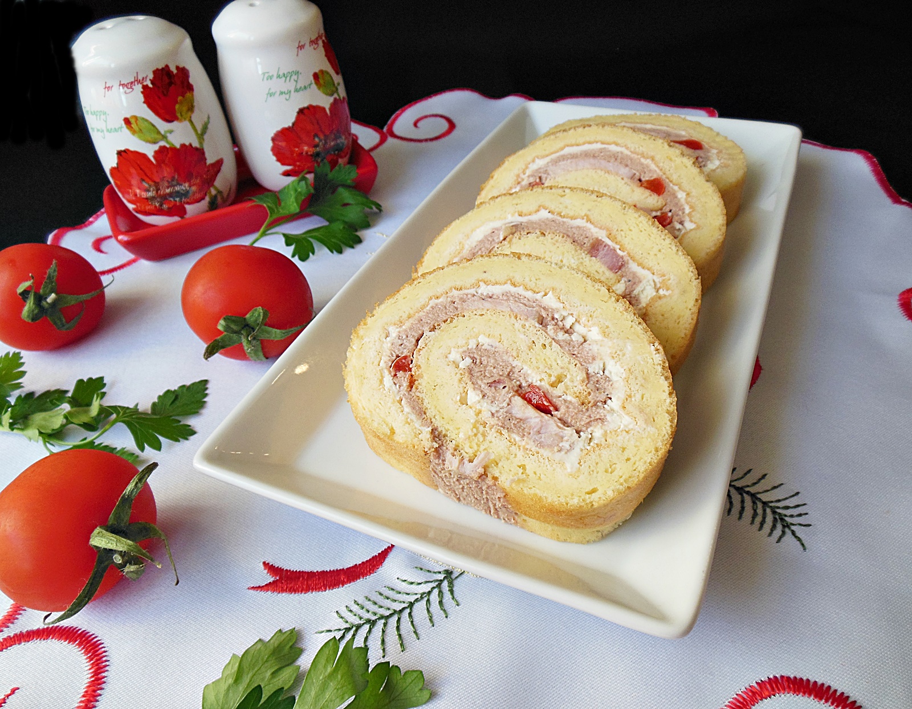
The red tomato at (x=245, y=293) width?

Roughly 4.4cm

Give me a length estimate for the white ceramic salt shaker at (x=154, y=118).

Roughly 7.9cm

Any idea how wide the white rectangular plate is?

Roughly 16.1cm

How wide is the savory rolled cake slice at (x=516, y=392) where the fingers would close on it?

Roughly 9.3cm

need width of the white ceramic salt shaker at (x=154, y=118)

Roughly 4.9cm

What's the camera's distance to the red tomato at (x=245, y=293)?

Roughly 30.9cm

When you look at this photo, can you tell me which of the two, the white rectangular plate or the white ceramic salt shaker at (x=154, y=118), is positioned farther away from the camera that took it?

The white ceramic salt shaker

